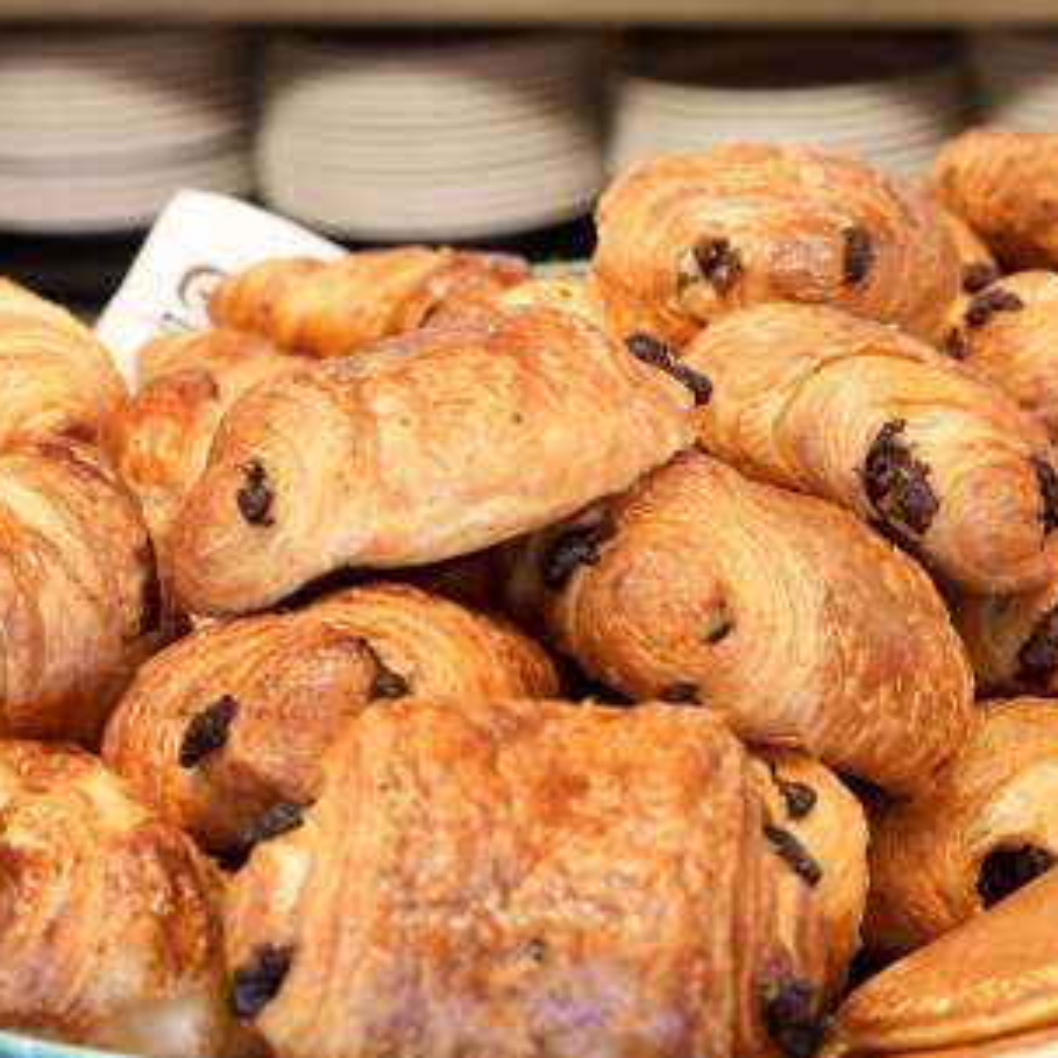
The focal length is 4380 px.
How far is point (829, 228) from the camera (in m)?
0.882
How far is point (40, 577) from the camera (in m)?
0.803
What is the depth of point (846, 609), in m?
0.789
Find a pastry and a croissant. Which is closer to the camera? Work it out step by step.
Pastry: at (417, 455), depth ~ 77.8 cm
Croissant: at (535, 906), depth ~ 70.4 cm
Comparison: 70.4 < 77.8
Closer: croissant
